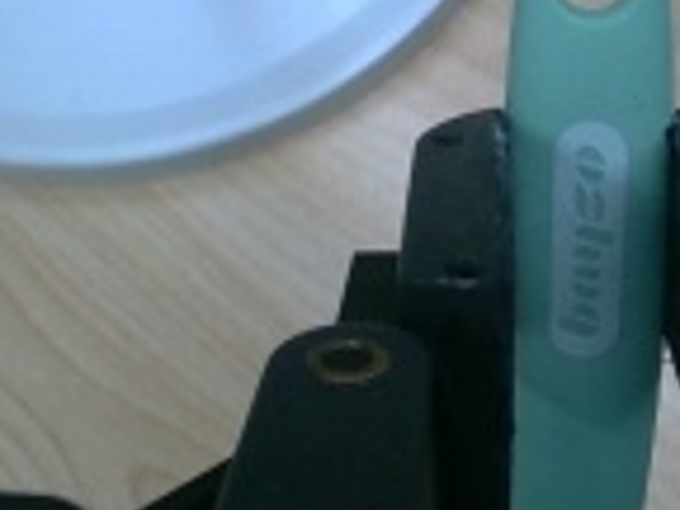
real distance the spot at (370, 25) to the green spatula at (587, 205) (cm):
14.1
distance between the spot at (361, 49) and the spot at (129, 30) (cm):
5.3
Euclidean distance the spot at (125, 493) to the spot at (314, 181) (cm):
7.5
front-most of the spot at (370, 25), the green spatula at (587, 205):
green spatula at (587, 205)
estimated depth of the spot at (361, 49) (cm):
22.7
